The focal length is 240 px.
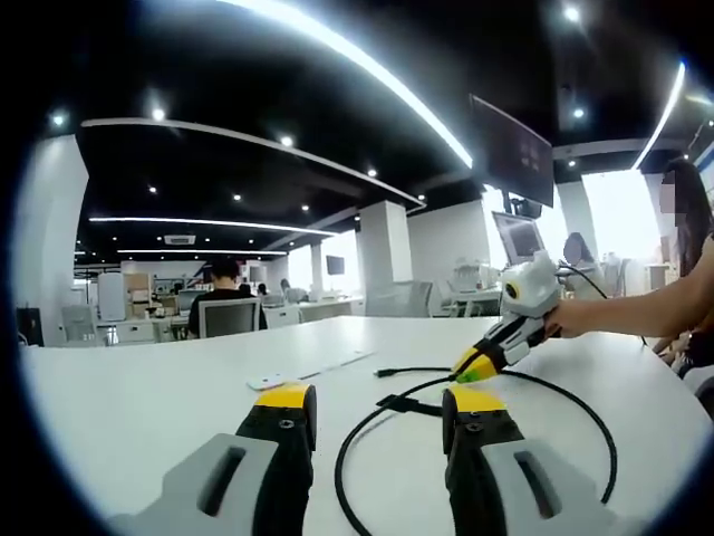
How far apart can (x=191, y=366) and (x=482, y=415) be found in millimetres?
554

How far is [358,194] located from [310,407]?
4.676 meters

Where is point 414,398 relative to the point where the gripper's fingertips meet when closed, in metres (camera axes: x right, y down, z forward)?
(0.054, 0.110, 0.152)

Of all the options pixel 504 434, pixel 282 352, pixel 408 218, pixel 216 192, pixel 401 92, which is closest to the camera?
pixel 504 434

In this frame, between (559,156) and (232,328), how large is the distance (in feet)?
16.243

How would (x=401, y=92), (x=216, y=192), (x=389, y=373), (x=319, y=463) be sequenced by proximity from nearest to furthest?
(x=319, y=463), (x=389, y=373), (x=401, y=92), (x=216, y=192)

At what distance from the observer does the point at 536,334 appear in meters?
0.236

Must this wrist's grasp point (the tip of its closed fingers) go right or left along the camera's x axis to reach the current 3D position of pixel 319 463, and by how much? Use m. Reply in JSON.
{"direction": "left", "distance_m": 0.045}

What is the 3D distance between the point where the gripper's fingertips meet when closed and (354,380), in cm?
26.3

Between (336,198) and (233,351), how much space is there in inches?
171.24

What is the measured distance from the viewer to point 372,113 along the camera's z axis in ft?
7.545

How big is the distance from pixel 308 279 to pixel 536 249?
5.763 m

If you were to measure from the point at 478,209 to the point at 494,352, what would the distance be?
199.72 inches

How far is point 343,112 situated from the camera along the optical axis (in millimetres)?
2221

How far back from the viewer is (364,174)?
347.2cm

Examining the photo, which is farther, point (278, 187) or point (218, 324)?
point (278, 187)

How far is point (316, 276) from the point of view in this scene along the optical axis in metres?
6.082

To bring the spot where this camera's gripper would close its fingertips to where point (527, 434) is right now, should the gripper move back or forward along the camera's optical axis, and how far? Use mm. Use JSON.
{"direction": "forward", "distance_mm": 22}

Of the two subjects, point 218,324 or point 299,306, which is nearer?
point 218,324

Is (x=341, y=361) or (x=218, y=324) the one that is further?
(x=218, y=324)

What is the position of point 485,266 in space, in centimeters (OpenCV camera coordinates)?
(121.8, -9.6, 239.9)

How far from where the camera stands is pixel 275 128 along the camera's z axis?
89.10 inches

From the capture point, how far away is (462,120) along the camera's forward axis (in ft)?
7.559

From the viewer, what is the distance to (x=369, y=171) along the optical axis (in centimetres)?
361.3

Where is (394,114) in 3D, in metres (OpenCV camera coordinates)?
(0.230, -1.915, 2.341)

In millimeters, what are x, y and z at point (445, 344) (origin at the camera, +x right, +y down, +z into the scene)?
(164, 161, 516)

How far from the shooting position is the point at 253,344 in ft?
2.043
